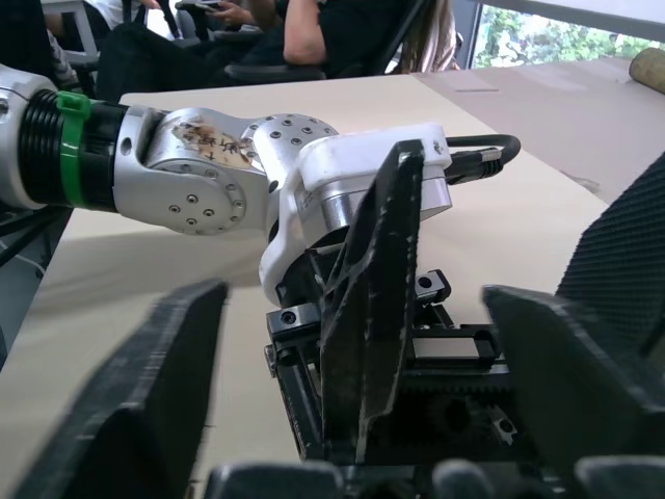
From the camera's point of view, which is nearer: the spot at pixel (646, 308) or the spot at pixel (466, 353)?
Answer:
the spot at pixel (646, 308)
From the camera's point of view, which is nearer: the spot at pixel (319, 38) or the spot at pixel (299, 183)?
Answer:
the spot at pixel (299, 183)
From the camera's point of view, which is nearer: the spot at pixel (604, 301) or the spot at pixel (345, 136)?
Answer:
the spot at pixel (604, 301)
